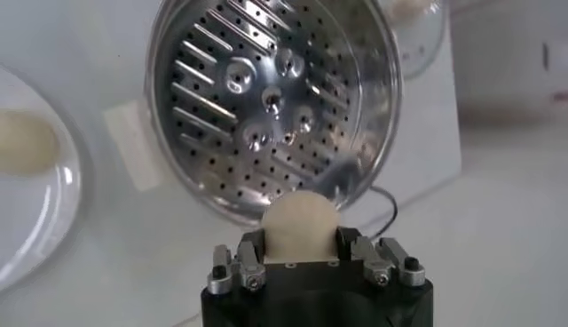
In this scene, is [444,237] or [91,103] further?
[444,237]

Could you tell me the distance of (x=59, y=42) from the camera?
384mm

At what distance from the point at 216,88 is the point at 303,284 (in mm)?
264

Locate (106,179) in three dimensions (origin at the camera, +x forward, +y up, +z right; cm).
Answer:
(43.6, -1.5, -27.0)

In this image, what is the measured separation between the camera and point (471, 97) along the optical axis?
973 millimetres

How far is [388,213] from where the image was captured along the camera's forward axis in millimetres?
683

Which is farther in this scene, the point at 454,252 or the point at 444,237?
the point at 444,237

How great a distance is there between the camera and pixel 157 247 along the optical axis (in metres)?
0.485

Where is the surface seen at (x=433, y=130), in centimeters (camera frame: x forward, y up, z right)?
(70.9, 9.5, 35.8)

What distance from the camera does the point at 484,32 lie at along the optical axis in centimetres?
89.0

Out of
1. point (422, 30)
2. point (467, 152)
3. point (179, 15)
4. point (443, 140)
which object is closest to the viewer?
point (179, 15)

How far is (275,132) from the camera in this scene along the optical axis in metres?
0.380

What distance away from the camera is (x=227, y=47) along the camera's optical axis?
0.339m

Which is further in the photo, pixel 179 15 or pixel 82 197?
pixel 82 197

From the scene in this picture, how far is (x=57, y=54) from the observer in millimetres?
385

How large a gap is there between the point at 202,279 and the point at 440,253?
427 millimetres

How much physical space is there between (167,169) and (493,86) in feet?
3.332

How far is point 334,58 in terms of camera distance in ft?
1.319

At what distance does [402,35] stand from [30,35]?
626 millimetres

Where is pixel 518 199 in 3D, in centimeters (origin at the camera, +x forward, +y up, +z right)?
(60.7, -6.3, 48.7)

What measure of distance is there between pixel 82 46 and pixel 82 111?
0.287ft

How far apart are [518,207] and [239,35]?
0.620 m

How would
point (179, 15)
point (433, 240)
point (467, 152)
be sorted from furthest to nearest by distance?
1. point (467, 152)
2. point (433, 240)
3. point (179, 15)
